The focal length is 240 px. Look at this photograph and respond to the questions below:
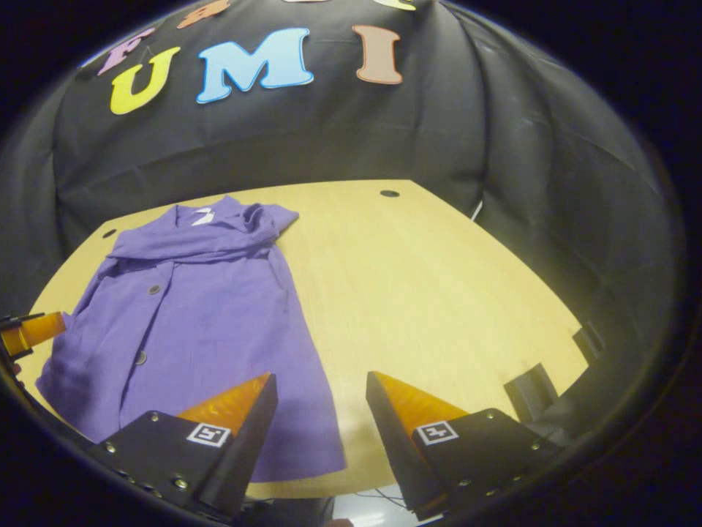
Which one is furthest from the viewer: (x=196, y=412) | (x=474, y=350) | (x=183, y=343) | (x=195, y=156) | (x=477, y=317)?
(x=195, y=156)

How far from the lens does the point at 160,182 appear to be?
0.527 m

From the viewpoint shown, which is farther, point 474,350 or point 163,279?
point 163,279

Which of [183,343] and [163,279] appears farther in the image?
[163,279]

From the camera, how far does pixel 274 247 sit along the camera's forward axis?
33.5 cm

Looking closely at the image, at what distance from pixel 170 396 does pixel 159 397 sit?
0.046 ft

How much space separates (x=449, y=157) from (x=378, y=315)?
26.85 inches

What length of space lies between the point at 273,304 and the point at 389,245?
0.224m

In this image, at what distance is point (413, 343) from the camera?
228 mm

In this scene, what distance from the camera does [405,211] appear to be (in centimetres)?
52.0

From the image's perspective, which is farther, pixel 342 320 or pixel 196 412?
pixel 342 320

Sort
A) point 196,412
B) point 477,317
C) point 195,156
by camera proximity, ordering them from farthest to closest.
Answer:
point 195,156, point 477,317, point 196,412

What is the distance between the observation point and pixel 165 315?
21.4cm

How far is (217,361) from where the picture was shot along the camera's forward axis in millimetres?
184

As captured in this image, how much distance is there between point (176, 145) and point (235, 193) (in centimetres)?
28.2

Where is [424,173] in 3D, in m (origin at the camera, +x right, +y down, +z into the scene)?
(0.256, -0.342, 0.720)

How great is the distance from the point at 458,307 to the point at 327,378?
0.187 metres

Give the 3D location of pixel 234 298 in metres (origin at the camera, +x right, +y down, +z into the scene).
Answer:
(-0.141, 0.048, 0.258)

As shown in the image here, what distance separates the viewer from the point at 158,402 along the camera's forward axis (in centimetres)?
12.4

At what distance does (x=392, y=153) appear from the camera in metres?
0.674

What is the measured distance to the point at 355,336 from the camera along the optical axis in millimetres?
235

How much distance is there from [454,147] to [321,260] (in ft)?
2.121

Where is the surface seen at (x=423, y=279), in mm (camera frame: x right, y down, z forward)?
(101, 25, 318)
